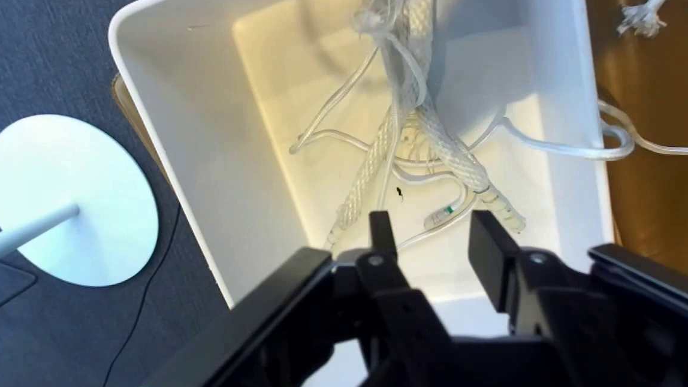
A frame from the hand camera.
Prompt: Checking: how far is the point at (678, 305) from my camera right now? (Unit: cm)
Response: 10 centimetres.

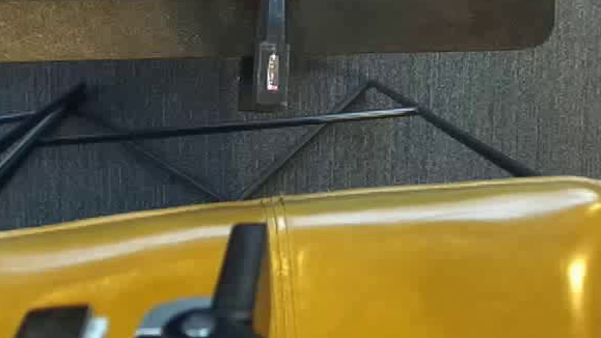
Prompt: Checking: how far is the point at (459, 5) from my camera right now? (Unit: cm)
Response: 46 centimetres.

